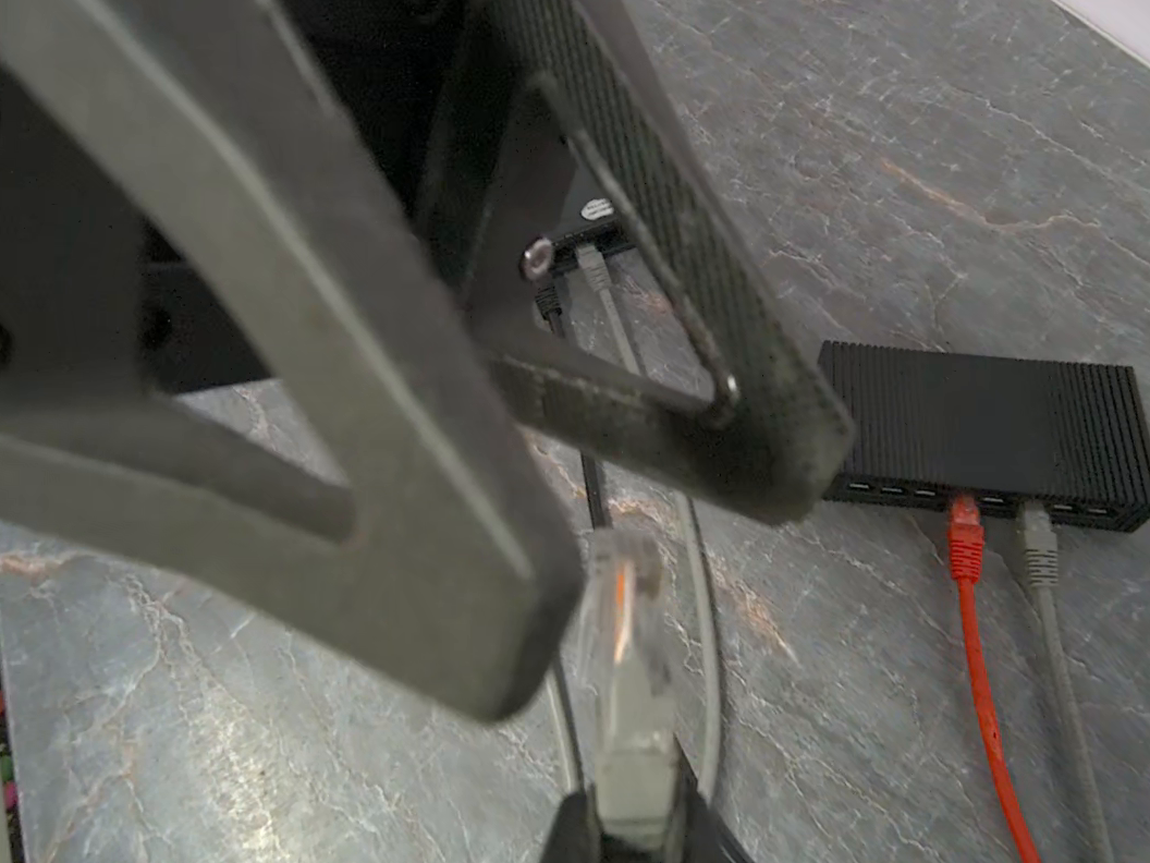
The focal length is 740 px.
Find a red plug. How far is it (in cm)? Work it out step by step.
Pixel: (964, 521)
Edges: (965, 494), (965, 583)
Size in pixels = 583 - 494 = 89 px
True size ~ 3.6 cm
Distance from the camera = focal length * true size / size in pixels = 740 * 3.6 / 89 = 29.9 cm
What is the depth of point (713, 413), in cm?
8.8
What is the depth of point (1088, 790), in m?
0.270
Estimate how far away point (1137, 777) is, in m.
0.280
